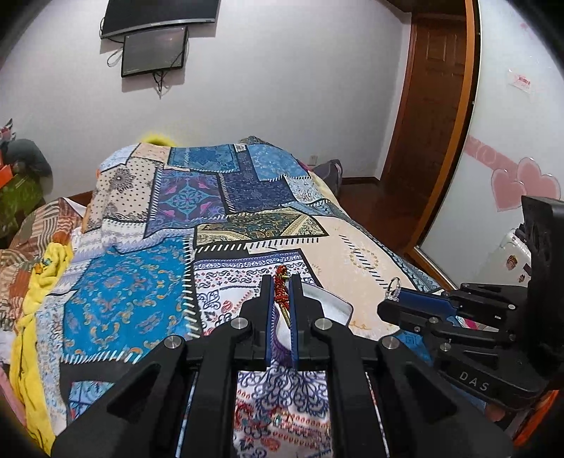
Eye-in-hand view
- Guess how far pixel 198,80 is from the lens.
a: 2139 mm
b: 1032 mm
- b
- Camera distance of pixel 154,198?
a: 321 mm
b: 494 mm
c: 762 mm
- b
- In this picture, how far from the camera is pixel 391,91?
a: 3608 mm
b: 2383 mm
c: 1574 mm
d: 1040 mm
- c
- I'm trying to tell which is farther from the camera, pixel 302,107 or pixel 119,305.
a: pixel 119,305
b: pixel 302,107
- b
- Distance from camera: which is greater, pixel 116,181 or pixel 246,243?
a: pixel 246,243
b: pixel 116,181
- b
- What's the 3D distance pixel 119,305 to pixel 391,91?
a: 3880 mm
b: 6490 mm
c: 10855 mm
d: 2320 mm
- d
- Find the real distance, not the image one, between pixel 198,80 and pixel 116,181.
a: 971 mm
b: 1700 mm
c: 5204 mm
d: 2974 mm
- a
